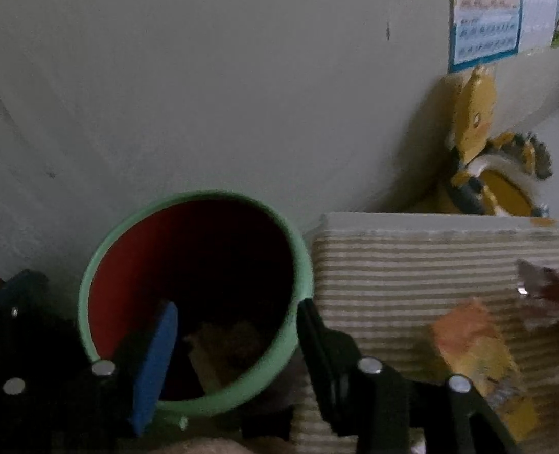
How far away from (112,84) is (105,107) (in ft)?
0.11

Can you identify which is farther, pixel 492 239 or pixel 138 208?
pixel 138 208

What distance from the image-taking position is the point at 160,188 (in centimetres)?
48.0

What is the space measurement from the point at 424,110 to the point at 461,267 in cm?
49.1

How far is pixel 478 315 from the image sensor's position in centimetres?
21.0

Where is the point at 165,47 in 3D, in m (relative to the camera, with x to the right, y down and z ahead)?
(-0.136, -0.228, 0.329)

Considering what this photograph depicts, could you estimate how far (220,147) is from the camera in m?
0.48

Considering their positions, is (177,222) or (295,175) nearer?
(177,222)

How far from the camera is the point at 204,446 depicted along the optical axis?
0.19 meters

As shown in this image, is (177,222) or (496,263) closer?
(496,263)

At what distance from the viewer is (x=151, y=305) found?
1.297 ft

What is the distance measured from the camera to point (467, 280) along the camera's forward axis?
26.3cm

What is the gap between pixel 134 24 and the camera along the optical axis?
11.38 inches

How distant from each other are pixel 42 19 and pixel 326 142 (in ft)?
1.65

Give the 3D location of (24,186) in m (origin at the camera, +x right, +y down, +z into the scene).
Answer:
(-0.376, -0.062, 0.352)

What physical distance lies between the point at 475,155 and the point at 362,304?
67.4cm

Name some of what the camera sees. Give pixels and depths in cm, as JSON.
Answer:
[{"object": "bin", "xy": [303, 275], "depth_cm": 25.7}, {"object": "striped mat", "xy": [393, 264], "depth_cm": 28.8}]

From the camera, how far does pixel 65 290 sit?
53.2 cm
